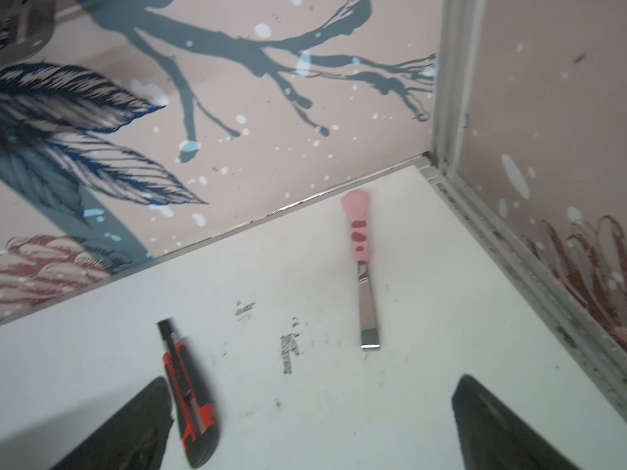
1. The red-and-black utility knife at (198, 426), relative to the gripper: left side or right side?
left
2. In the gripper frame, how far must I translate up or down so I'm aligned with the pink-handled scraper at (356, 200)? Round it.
8 centimeters down
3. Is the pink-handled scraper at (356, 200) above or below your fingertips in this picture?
above
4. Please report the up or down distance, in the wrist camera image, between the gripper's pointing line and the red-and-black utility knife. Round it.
24 centimeters down
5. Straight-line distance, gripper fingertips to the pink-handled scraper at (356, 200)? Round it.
~38 centimeters
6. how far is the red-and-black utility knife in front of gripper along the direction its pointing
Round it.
~13 centimeters
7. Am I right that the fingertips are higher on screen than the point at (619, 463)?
yes
